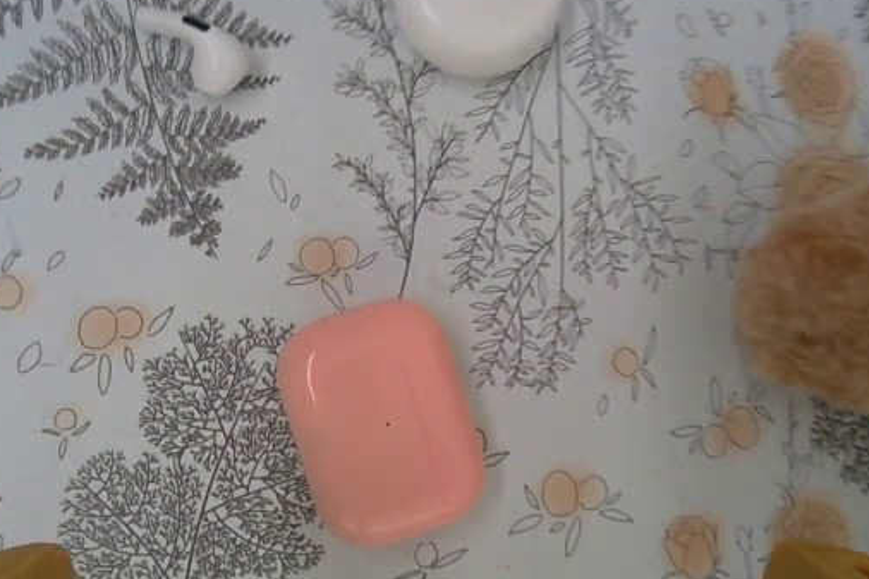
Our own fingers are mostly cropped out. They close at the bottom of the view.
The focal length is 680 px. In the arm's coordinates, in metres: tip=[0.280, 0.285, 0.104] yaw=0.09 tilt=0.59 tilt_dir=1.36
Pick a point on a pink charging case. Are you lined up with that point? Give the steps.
Pink charging case: pixel (382, 418)
Where the gripper would land: (361, 500)
Error right in the picture ≈ 0.005 m
Error up in the picture ≈ 0.020 m
Picture right, in the arm's axes = (cos(yaw), sin(yaw)) = (cos(0.09), sin(0.09)) = (0.996, 0.090)
Picture up, in the arm's axes = (-sin(yaw), cos(yaw)) = (-0.090, 0.996)
Move = error right × picture right + error up × picture up = 0.005 × (0.996, 0.090) + 0.020 × (-0.090, 0.996) = (0.003, 0.020) m
Goal = tip + move = (0.280, 0.285) + (0.003, 0.020) = (0.283, 0.305) m
Length of the move = √(0.003² + 0.020²) = 0.02022 m
Lined up (within 0.02 m)? 0.02022 ≥ 0.02, so no
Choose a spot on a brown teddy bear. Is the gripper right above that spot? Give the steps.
Brown teddy bear: pixel (850, 289)
Where the gripper would land: (361, 500)
Error right in the picture ≈ 0.104 m
Error up in the picture ≈ 0.048 m
Picture right, in the arm's axes = (cos(yaw), sin(yaw)) = (cos(0.09), sin(0.09)) = (0.996, 0.090)
Picture up, in the arm's axes = (-sin(yaw), cos(yaw)) = (-0.090, 0.996)
Move = error right × picture right + error up × picture up = 0.104 × (0.996, 0.090) + 0.048 × (-0.090, 0.996) = (0.099, 0.057) m
Goal = tip + move = (0.280, 0.285) + (0.099, 0.057) = (0.379, 0.342) m
Length of the move = √(0.099² + 0.057²) = 0.114 m
Lined up (within 0.02 m)? 0.114 ≥ 0.02, so no
